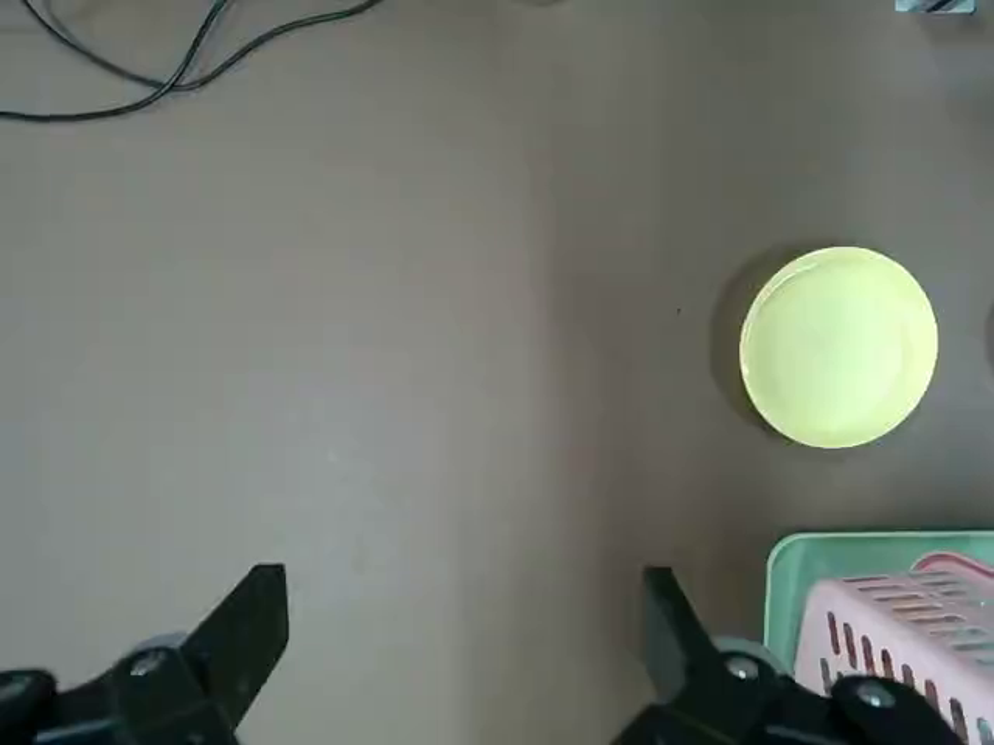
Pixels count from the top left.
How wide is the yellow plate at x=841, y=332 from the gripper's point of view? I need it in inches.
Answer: 7.4 in
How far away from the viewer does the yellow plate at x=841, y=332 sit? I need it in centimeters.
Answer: 56.5 cm
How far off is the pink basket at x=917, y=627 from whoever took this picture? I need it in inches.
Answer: 16.0 in
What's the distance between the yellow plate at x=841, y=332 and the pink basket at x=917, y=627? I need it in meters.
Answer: 0.269 m
